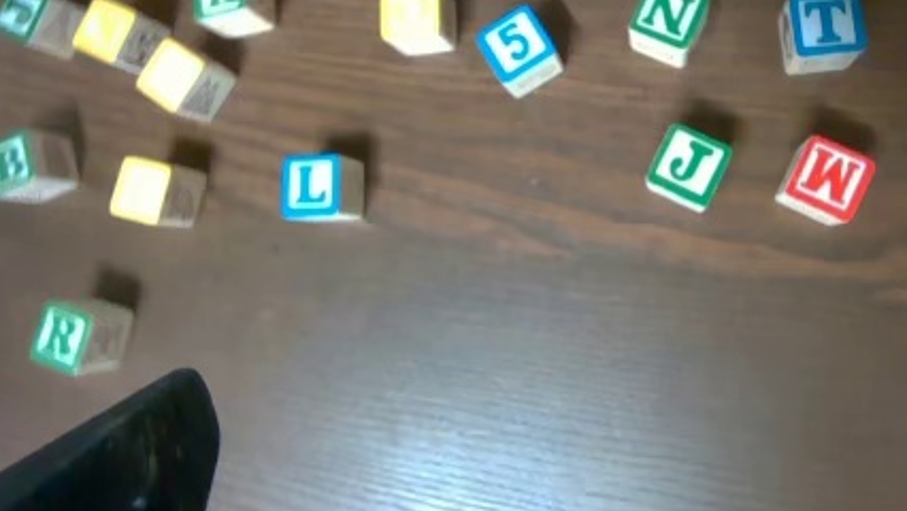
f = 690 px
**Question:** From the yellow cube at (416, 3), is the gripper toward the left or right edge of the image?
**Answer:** right

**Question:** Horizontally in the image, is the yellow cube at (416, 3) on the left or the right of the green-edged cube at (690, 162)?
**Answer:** left

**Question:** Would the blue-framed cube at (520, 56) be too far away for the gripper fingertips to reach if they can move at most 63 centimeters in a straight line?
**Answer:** nope

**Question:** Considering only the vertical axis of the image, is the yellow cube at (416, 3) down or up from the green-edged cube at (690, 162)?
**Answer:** up

